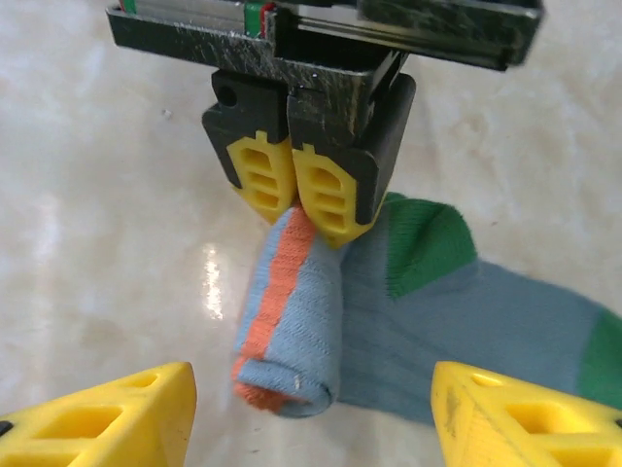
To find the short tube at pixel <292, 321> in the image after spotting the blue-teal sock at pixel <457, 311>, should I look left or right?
Left.
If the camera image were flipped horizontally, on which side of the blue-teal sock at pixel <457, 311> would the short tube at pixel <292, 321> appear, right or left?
Right.
